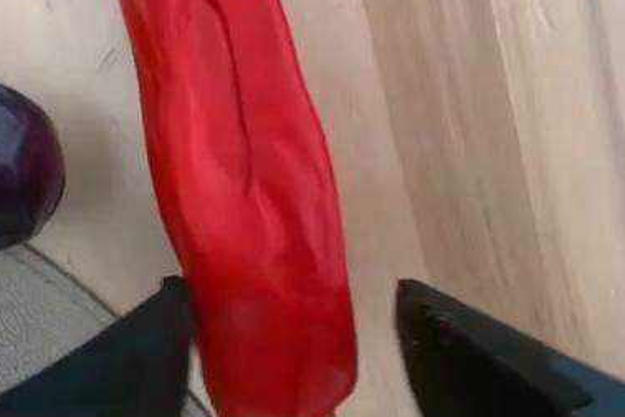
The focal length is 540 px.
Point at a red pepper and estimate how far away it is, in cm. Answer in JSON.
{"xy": [238, 151], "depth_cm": 9.5}
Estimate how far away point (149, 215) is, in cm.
12.9
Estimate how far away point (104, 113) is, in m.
0.126
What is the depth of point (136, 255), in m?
0.130
